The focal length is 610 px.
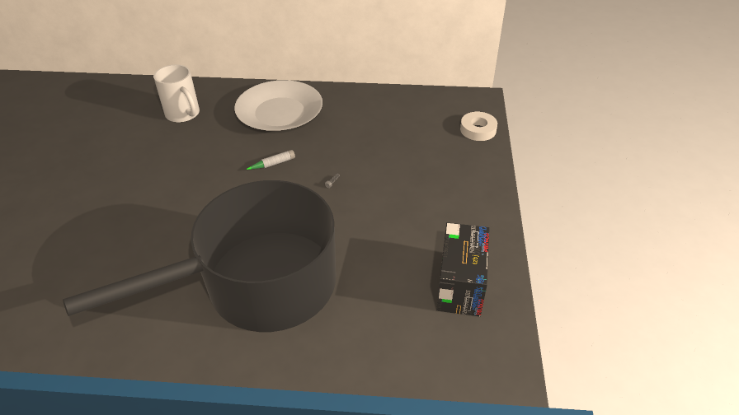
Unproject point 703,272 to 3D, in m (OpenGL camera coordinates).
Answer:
(1.055, -0.204, -1.918)

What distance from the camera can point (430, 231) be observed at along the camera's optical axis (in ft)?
3.295

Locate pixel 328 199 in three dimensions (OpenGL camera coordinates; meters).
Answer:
(-0.071, 0.014, -1.061)

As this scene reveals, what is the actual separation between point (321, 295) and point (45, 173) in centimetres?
61.0

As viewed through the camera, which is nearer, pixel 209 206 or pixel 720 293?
pixel 209 206

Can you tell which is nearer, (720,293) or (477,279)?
(477,279)

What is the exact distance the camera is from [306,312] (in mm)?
865

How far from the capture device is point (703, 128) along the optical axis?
2450mm

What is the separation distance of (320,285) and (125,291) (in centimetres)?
25.4

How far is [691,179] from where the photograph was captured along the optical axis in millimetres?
2233

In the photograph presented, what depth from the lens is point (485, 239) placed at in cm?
89.0

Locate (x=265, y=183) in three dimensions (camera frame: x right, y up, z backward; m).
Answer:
(-0.158, 0.037, -0.926)

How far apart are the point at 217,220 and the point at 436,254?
0.345 m

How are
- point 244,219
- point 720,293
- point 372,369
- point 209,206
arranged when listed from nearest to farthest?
point 372,369 < point 209,206 < point 244,219 < point 720,293

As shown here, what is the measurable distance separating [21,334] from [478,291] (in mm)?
651

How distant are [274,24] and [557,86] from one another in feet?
5.257

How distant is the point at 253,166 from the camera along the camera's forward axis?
110.9 centimetres

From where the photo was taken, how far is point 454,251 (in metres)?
0.873

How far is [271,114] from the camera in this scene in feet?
4.054

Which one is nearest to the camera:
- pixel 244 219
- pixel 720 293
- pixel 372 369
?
pixel 372 369

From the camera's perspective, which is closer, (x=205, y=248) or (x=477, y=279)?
(x=477, y=279)

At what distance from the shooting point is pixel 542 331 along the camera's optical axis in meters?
1.763

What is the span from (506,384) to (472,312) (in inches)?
4.57
